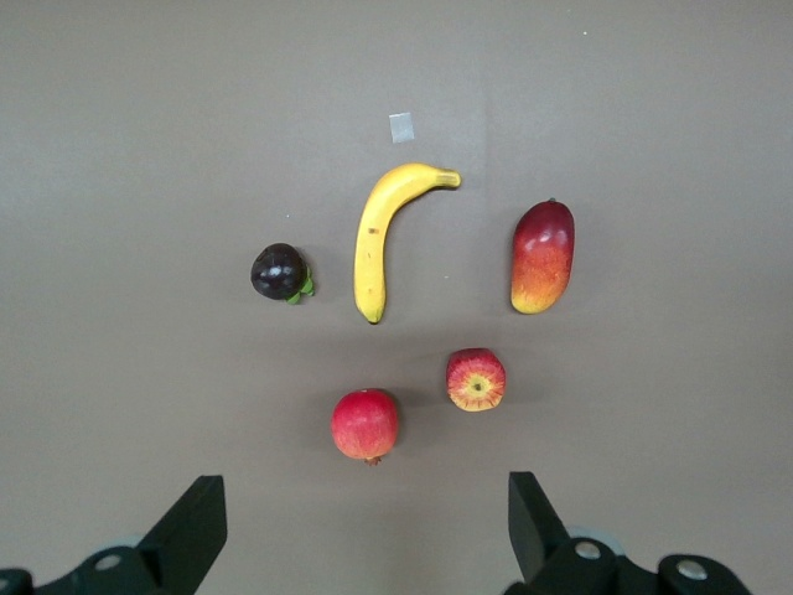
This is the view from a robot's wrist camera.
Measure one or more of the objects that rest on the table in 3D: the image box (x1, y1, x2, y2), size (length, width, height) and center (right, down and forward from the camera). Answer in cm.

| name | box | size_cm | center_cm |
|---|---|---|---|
| yellow banana | [353, 162, 461, 324] | [18.2, 7.3, 3.8] | [-0.7, -6.9, 53.0] |
| red pomegranate | [331, 388, 399, 466] | [7.3, 7.2, 6.8] | [-3.2, 13.7, 55.1] |

